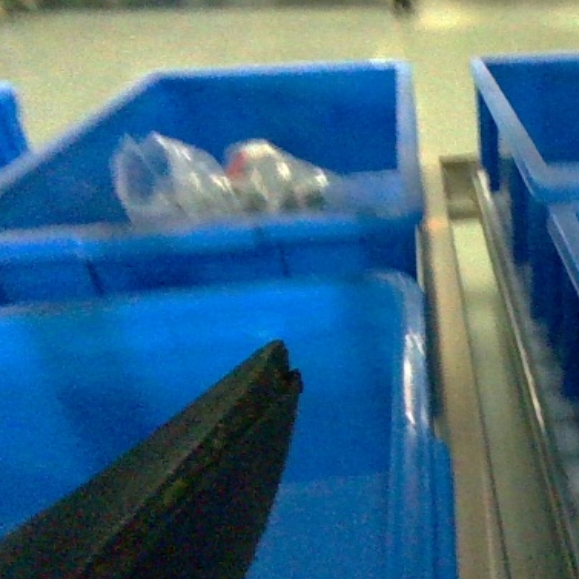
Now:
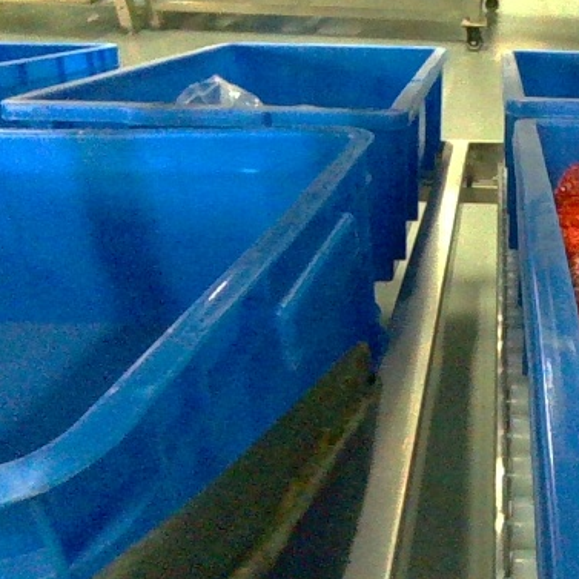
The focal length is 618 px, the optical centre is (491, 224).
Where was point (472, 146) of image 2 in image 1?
[443, 162]
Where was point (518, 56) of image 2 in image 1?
[492, 69]
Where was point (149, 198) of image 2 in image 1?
[143, 378]
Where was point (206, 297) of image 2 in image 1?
out of view
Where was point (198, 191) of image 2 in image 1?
[206, 363]
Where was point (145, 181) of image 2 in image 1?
[135, 361]
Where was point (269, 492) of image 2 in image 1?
on the gripper
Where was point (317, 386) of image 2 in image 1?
out of view
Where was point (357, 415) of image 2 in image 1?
on the gripper
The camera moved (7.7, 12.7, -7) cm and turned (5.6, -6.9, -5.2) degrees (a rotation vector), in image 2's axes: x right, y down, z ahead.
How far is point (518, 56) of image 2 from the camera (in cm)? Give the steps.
In image 1: (492, 69)
Lens distortion: small
Corrected for the turn = (492, 69) rotated by (-5.6, 6.9, 5.2) degrees = (577, 135)
Parallax in y = 135 - 56 = 79 px
Pixels from centre = 135 - 224 = -89 px
Depth = (focal length * move down - pixels from centre * move ahead) / parallax = (618 * 12.7 - (-89) * (-7)) / 79 = (7848.6 - 623) / 79 = 7225.6 / 79 = 91.5 cm
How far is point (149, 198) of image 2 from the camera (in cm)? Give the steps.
In image 1: (143, 378)
Lens distortion: small
Corrected for the turn = (143, 378) rotated by (-5.6, 6.9, 5.2) degrees = (213, 404)
Parallax in y = 404 - 198 = 206 px
Pixels from centre = 404 - 224 = 180 px
Depth = (focal length * move down - pixels from centre * move ahead) / parallax = (618 * 12.7 - 180 * (-7)) / 206 = (7848.6 - (-1260)) / 206 = 9108.6 / 206 = 44.2 cm
